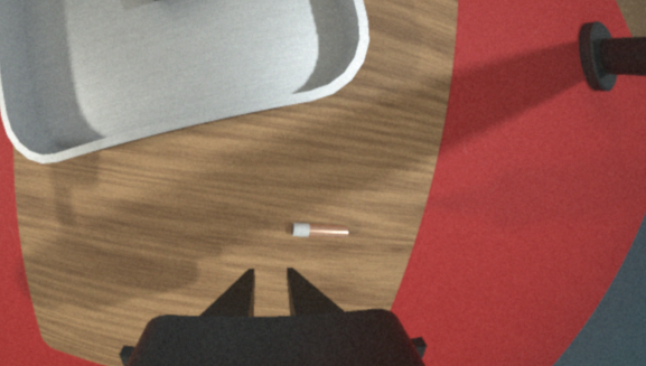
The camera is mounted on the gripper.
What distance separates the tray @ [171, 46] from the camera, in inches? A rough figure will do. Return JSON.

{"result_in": 7}

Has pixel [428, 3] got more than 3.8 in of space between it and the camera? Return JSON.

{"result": true}

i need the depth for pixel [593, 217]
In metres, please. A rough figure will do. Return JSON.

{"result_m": 0.35}

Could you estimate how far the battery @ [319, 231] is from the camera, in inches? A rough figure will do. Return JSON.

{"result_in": 9}

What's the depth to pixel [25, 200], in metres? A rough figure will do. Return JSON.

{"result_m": 0.18}

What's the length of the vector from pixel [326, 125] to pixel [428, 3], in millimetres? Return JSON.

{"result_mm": 140}

